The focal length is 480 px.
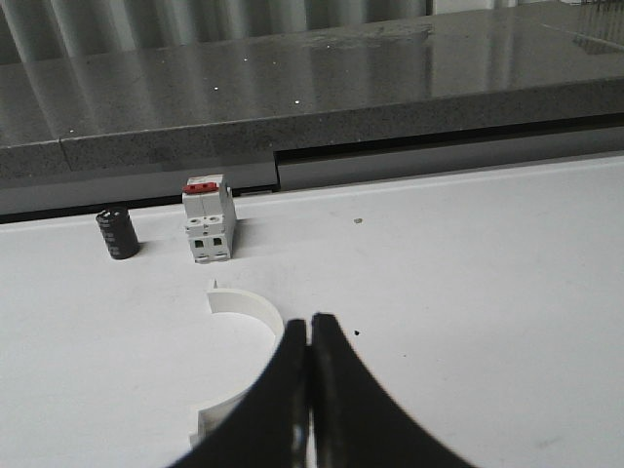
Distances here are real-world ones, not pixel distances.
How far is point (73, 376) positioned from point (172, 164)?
0.890 feet

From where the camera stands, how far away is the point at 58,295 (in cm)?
44.8

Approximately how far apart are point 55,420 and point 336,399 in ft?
1.041

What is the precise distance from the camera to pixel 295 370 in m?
0.087

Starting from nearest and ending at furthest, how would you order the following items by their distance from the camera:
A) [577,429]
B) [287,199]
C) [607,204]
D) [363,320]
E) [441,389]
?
[577,429], [441,389], [363,320], [607,204], [287,199]

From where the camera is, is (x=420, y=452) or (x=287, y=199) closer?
(x=420, y=452)

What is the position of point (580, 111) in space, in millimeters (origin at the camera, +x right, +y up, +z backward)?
(301, 123, -537)

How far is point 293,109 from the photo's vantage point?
546mm

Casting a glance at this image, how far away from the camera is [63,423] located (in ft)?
1.052

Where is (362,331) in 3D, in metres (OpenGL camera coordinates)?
(0.041, -0.082, -0.366)

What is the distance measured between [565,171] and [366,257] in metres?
0.277

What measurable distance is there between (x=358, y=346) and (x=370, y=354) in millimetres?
11

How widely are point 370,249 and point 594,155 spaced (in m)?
0.325

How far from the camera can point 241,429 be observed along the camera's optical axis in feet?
0.228

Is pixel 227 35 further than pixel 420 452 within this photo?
Yes

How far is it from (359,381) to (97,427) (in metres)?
0.293

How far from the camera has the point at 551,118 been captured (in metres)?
0.540

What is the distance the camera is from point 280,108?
1.820 feet

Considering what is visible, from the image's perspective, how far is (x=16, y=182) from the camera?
0.569m

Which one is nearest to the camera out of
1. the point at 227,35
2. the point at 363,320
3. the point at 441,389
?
the point at 441,389

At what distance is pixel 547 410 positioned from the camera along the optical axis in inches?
11.41

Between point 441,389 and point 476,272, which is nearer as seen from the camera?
point 441,389

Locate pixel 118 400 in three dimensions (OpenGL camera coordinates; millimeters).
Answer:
(-131, -122, -333)
